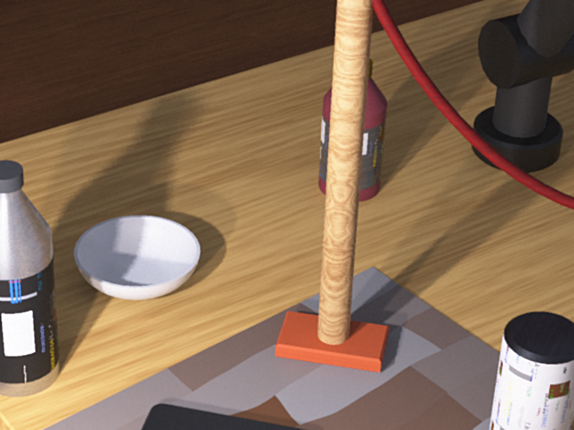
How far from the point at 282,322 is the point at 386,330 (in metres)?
0.098

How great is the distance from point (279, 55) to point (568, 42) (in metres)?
1.597

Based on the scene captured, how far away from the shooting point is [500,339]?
1.438 meters

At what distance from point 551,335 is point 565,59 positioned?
0.464m

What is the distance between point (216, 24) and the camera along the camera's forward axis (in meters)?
3.279

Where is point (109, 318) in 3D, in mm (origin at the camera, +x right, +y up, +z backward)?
(-163, -96, -1443)

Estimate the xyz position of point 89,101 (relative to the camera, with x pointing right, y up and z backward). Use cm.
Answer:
(-37.9, 21.7, -299.5)

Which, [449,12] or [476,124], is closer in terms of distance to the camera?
[476,124]

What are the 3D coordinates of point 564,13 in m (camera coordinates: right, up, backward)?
(0.274, 0.199, -1.544)

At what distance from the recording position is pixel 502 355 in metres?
1.254

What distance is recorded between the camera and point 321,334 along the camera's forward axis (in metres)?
1.397

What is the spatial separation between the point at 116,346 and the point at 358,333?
0.718ft

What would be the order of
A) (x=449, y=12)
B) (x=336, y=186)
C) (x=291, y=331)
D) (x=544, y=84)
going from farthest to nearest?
(x=449, y=12) → (x=544, y=84) → (x=291, y=331) → (x=336, y=186)

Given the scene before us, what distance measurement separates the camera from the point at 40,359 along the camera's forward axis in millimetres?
1336

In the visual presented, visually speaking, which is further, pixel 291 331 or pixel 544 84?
pixel 544 84

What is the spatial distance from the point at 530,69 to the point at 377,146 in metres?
0.178

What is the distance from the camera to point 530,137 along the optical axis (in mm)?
1671

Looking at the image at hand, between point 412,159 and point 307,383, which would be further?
point 412,159

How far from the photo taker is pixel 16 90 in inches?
118.98

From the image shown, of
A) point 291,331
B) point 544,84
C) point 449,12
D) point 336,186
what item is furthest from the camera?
point 449,12

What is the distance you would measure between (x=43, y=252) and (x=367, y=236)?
0.399 meters

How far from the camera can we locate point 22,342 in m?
1.316

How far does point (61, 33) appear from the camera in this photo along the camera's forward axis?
126.81 inches
